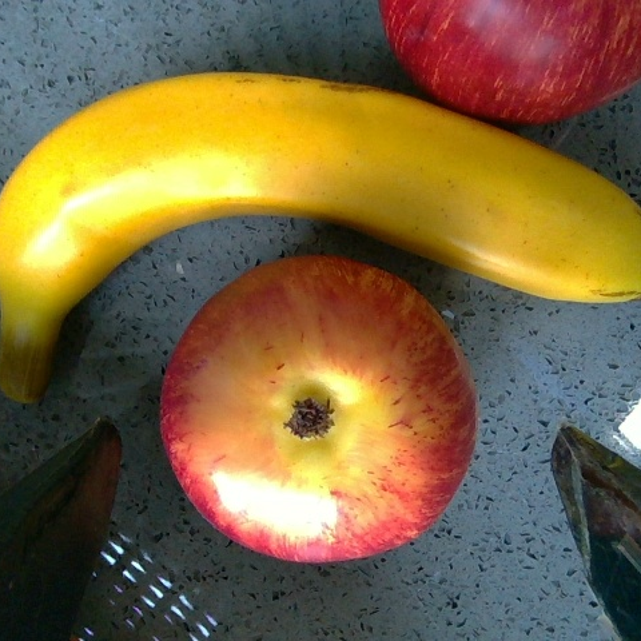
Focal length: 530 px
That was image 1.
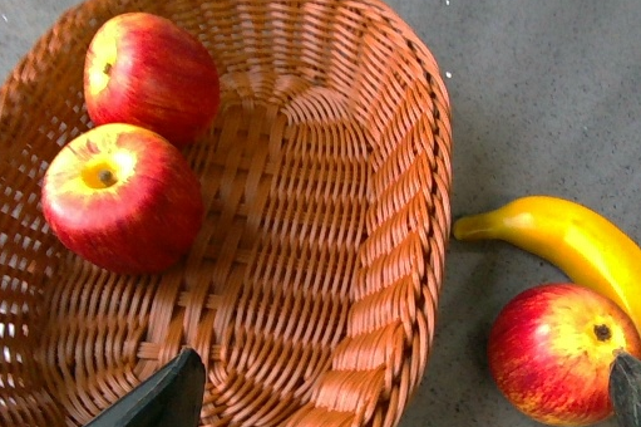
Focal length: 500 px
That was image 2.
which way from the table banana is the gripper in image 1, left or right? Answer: Right.
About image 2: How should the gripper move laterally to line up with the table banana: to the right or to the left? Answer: Right.
